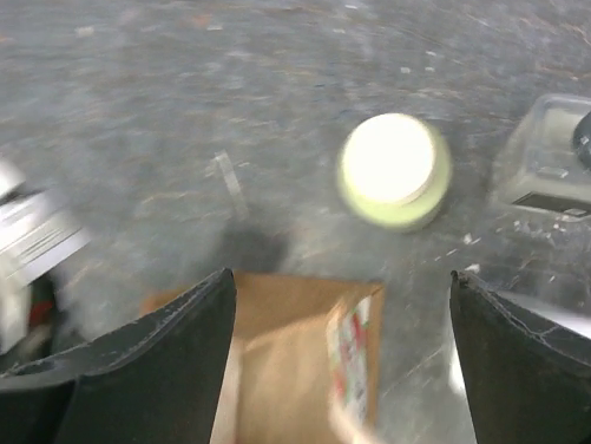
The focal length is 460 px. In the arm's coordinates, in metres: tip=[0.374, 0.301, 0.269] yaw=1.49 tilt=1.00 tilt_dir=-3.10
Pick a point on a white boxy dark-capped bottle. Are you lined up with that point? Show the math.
White boxy dark-capped bottle: at (580, 158)
Spot straight below the gripper: (395, 282)
Error right in the picture ~ 0.101 m
Error up in the picture ~ 0.059 m
Picture right, in the arm's axes = (cos(yaw), sin(yaw)) = (cos(1.49), sin(1.49)) = (0.081, 0.997)
Picture up, in the arm's axes = (-sin(yaw), cos(yaw)) = (-0.997, 0.081)
Move = error right * picture right + error up * picture up = 0.101 * (0.081, 0.997) + 0.059 * (-0.997, 0.081) = (-0.051, 0.105) m
Goal = tip + move = (0.374, 0.301) + (-0.051, 0.105) = (0.323, 0.406) m
Distance to move = sqrt((-0.051)**2 + 0.105**2) = 0.117 m
Lined up (within 0.02 m)? 0.117 >= 0.02, so no
